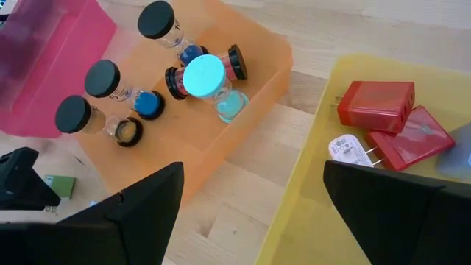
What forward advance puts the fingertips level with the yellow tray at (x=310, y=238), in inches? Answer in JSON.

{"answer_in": 4.0}

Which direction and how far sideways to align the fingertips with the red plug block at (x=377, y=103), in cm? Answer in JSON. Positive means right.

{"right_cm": 11.9}

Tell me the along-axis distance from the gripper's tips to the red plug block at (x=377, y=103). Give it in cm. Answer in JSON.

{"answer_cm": 11.5}

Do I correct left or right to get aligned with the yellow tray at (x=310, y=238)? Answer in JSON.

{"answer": "right"}

